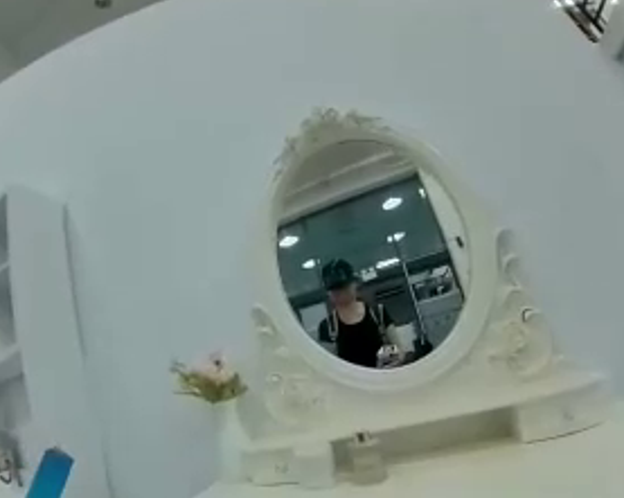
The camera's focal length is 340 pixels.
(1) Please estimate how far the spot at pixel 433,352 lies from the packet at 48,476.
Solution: Around 73.2 cm, point to point.
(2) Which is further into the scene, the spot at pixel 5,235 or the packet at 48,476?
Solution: The spot at pixel 5,235 is farther.
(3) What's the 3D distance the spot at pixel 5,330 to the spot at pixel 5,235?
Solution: Roughly 38.1 cm in a straight line.
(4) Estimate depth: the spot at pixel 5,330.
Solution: Close to 88.7 cm.
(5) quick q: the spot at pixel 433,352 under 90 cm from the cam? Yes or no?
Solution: yes
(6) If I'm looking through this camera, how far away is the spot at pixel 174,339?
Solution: The depth is 87.2 cm.
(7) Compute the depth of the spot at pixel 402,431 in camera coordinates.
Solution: Roughly 63.5 cm.
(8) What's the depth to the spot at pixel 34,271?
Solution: 90.8 cm, roughly.
